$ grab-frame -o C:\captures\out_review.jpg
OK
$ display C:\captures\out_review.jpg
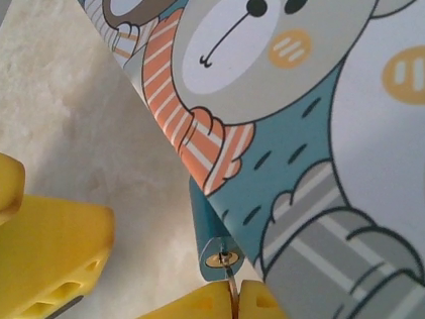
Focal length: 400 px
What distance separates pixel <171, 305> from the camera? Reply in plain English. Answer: It's roughly 8.0 centimetres from the lens.
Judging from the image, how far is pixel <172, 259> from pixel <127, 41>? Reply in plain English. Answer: Roughly 10.3 centimetres.
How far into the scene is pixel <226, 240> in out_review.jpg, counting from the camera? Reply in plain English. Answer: Around 9.2 centimetres.
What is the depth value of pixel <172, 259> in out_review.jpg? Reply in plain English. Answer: 17.0 centimetres or so.
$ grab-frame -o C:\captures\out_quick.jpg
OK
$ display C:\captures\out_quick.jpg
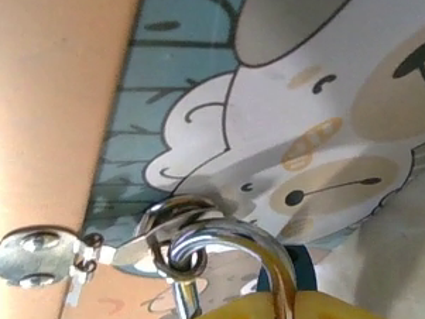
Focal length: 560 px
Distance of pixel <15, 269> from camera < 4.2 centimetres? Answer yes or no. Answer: No.
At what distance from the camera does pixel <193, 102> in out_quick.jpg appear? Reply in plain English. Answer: Around 6.7 centimetres.
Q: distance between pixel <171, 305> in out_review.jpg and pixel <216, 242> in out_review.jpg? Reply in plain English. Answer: They're about 1.9 centimetres apart.
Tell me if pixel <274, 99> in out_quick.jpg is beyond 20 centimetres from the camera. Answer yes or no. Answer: No.
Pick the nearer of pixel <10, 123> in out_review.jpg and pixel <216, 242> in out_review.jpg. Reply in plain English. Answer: That's pixel <216, 242> in out_review.jpg.
